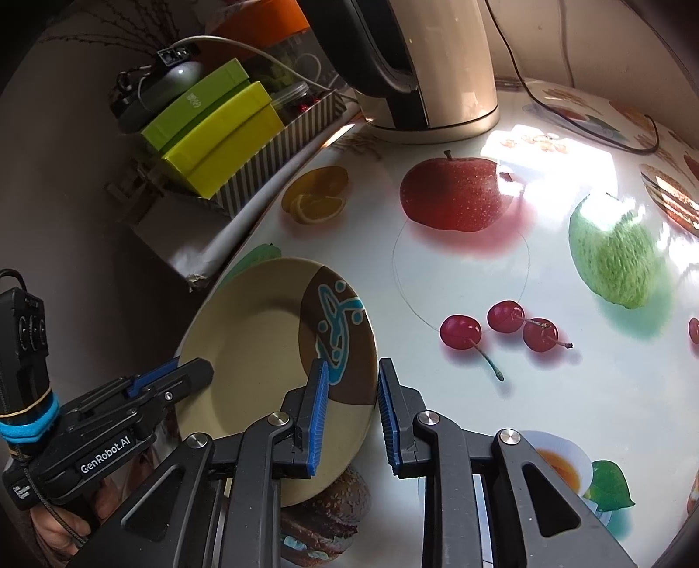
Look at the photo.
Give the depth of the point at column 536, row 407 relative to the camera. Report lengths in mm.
92 mm
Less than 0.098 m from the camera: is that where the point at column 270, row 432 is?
yes
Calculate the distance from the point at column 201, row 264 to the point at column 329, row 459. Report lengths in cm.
23.4 cm
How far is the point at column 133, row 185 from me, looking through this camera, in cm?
56.6 cm
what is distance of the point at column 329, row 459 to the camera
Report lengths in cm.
10.2 cm
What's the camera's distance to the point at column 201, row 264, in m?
0.251 m
